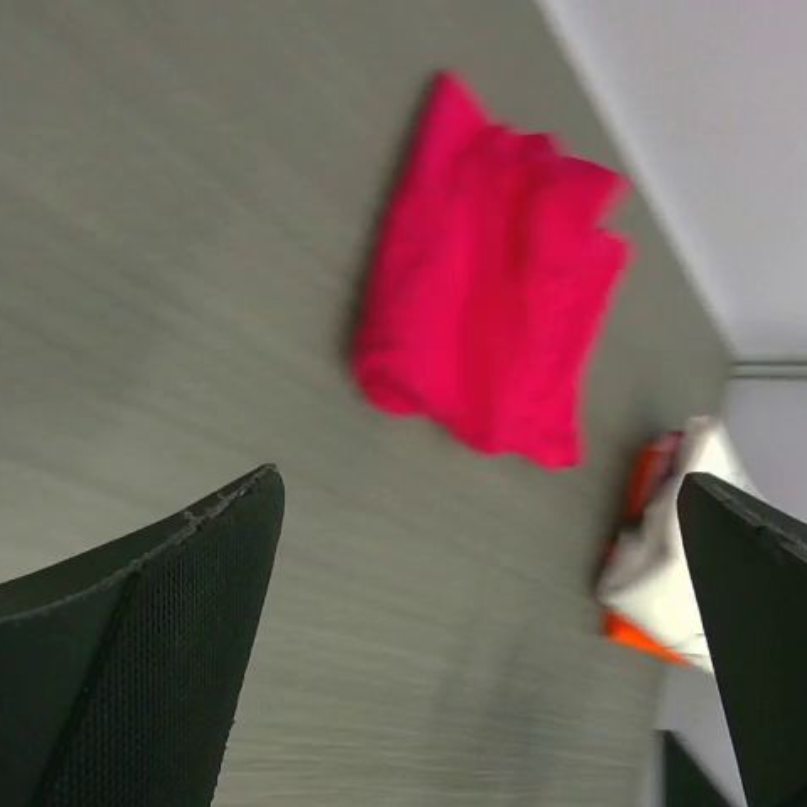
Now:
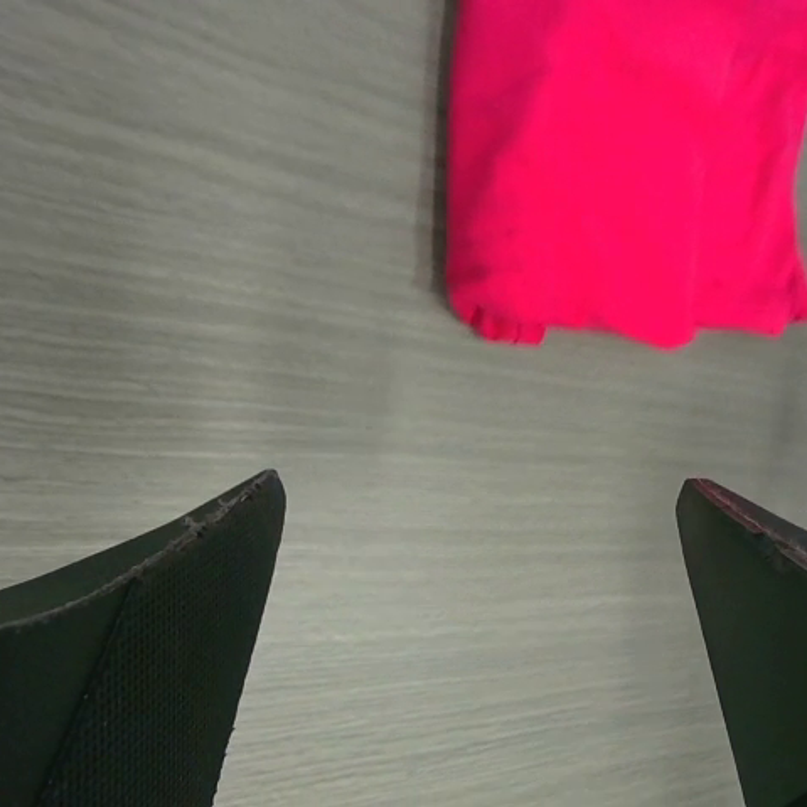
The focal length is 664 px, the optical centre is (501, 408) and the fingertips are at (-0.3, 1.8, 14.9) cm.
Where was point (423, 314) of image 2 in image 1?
[331, 366]
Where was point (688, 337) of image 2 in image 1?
[503, 450]
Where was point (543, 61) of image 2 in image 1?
[450, 223]
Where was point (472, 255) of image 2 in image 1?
[388, 330]
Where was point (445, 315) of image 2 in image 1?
[345, 373]
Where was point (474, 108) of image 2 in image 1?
[410, 231]
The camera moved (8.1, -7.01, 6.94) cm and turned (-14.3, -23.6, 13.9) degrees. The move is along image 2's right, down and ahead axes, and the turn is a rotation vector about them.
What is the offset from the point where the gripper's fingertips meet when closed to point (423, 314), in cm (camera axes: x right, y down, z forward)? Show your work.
In image 1: (331, 366)
Lens distortion: small
Without the rotation = (331, 366) rotated by (14.3, 23.6, -13.9) degrees = (580, 206)
Shift in x = 580 − 423 = 157 px
Pixels from centre = 580 − 501 = 79 px
Depth = (focal length × move right − pixels from centre × move ahead) ÷ shift = (664 × 8.1 − 79 × 6.94) ÷ 157 = (5378.4 − 548.26) ÷ 157 = 4830.14 ÷ 157 = 30.8 cm
Right of the camera = (x − centre x) × depth ÷ focal length = (423 − 501) × 30.8 ÷ 664 = -3.6 cm
Down from the camera = (y − centre y) × depth ÷ focal length = (314 − 408) × 30.8 ÷ 664 = -4.4 cm
Offset = (right, down, depth) − fingertips = (-3.6, -4.4, 30.8) − (-0.3, 1.8, 14.9) = (-3.3, -6.2, 15.9) cm
Between the fingers? no
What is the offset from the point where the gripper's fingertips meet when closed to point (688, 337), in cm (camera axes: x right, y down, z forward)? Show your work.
In image 1: (503, 450)
Lens distortion: small
Without the rotation = (503, 450) rotated by (14.3, 23.6, -13.9) degrees = (784, 240)
Shift in y = 240 − 337 = -97 px
Pixels from centre = 240 − 408 = -168 px
Depth = (focal length × move down − pixels from centre × move ahead) ÷ shift = (664 × (-7.01) − (-168) × 6.94) ÷ (-97) = (-4654.64 − (-1165.92)) ÷ (-97) = -3488.72 ÷ (-97) = 36.0 cm
Right of the camera = (x − centre x) × depth ÷ focal length = (688 − 501) × 36.0 ÷ 664 = 10.1 cm
Down from the camera = (y − centre y) × depth ÷ focal length = (337 − 408) × 36.0 ÷ 664 = -3.8 cm
Offset = (right, down, depth) − fingertips = (10.1, -3.8, 36.0) − (-0.3, 1.8, 14.9) = (10.4, -5.6, 21.1) cm
Between the fingers? no
